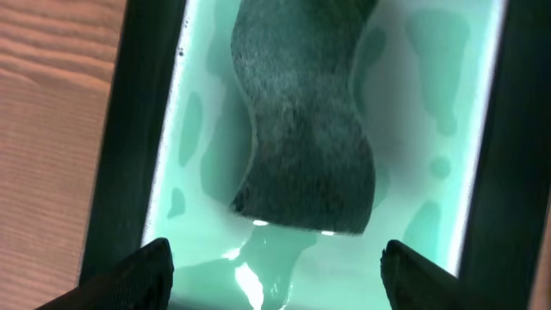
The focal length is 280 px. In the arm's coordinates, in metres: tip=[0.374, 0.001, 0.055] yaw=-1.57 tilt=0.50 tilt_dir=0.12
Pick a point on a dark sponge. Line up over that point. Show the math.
Dark sponge: pixel (306, 189)
Where the gripper would land: (280, 233)
Gap right in the image ≈ 0.012 m
Gap up in the image ≈ 0.020 m
Image right, in the arm's axes = (cos(yaw), sin(yaw)) = (cos(-1.57), sin(-1.57)) = (0.001, -1.000)
Image up, in the arm's axes = (-sin(yaw), cos(yaw)) = (1.000, 0.001)
Move = gap right * image right + gap up * image up = 0.012 * (0.001, -1.000) + 0.020 * (1.000, 0.001) = (0.020, -0.012) m
Goal = tip + move = (0.374, 0.001) + (0.020, -0.012) = (0.394, -0.011) m
Distance to move = sqrt(0.020^2 + (-0.012)^2) = 0.023 m
Lined up before the move (within 0.02 m)? 0.023 >= 0.02, so no
